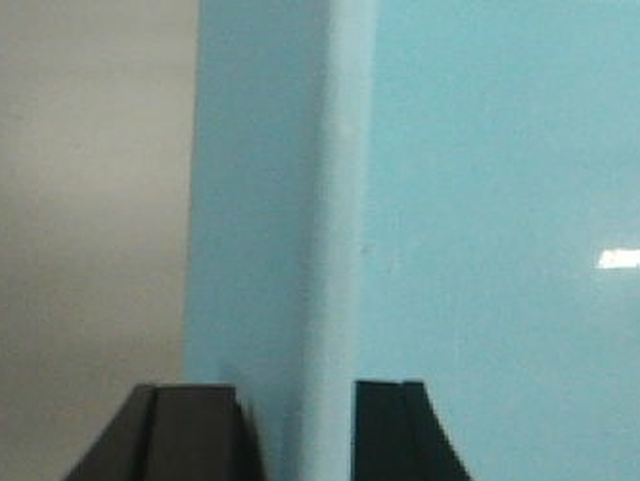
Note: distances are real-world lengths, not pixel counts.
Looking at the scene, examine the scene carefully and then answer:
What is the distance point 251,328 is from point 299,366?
0.091 feet

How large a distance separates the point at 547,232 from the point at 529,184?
1.1 cm

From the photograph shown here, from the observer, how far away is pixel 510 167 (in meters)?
0.205

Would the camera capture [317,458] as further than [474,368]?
No

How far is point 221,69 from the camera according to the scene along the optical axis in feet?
0.583

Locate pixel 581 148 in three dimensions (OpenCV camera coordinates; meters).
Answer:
(0.057, -0.020, 0.211)

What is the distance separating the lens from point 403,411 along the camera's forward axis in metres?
0.104

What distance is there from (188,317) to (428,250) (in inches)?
2.29

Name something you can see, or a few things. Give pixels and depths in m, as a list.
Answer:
- pale blue bin [610,274]: 0.209 m

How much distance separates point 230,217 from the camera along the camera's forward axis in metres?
0.156

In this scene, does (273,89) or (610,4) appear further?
(610,4)

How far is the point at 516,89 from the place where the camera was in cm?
21.0

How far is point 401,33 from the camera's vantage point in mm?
208

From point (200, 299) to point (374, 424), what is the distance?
9.3 centimetres

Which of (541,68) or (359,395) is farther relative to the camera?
(541,68)

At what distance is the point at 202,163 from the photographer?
0.202m

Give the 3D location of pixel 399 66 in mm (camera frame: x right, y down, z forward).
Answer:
(17, -38, 206)

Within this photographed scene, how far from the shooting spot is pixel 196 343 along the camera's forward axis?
18.5cm
